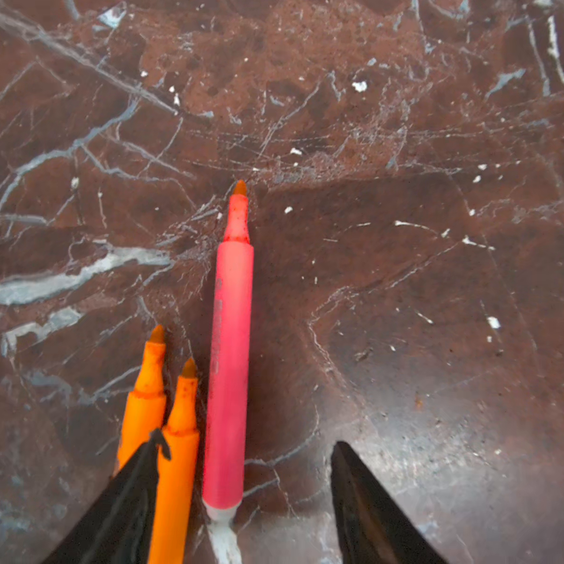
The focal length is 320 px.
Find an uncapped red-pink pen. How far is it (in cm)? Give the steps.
Location: (228, 372)
Edge pixels: (211, 347), (249, 348)
Size in pixels = sqrt((249 - 211)^2 + (348 - 347)^2) = 38 px
Physical size ≈ 1.5 cm
Depth = focal length * physical size / size in pixels = 320 * 1.5 / 38 = 12.6 cm
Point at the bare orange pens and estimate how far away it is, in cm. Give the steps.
Location: (144, 405)
Edge pixels: (127, 396), (166, 403)
Size in pixels = sqrt((166 - 127)^2 + (403 - 396)^2) = 40 px
Physical size ≈ 1.5 cm
Depth = focal length * physical size / size in pixels = 320 * 1.5 / 40 = 12.0 cm
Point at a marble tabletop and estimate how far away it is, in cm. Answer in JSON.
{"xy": [429, 293], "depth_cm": 13.6}
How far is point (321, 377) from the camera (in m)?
0.133
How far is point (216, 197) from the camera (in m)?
0.143
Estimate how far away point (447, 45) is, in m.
0.148
